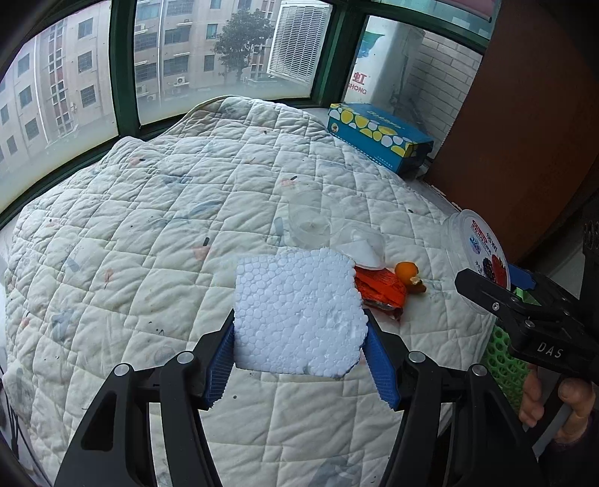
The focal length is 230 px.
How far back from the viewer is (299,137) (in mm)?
463

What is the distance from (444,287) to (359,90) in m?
0.92

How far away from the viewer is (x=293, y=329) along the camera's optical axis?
10.0cm

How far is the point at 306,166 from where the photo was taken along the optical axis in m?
0.39

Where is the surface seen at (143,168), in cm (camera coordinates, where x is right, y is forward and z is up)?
(-27.6, 31.9, 15.3)

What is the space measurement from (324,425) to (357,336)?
135mm

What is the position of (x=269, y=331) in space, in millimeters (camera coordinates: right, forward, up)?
(-13, 100, -35)

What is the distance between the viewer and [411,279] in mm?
239

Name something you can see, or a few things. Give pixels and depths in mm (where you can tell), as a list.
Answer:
- blue tissue box (377, 136): 420 mm
- quilt (149, 232): 255 mm
- white styrofoam block (297, 314): 104 mm
- orange snack wrapper (379, 292): 225 mm
- window (75, 93)

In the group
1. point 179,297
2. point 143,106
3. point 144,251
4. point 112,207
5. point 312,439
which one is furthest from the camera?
point 143,106

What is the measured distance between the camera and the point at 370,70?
697 millimetres

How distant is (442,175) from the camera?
42.7cm

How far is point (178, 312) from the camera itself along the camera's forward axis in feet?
0.67

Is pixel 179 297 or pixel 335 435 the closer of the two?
pixel 335 435

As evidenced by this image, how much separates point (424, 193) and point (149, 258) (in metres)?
0.51

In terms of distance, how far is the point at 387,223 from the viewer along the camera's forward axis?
0.34 m

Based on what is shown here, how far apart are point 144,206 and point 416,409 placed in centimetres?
36.6

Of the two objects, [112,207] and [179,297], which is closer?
[179,297]
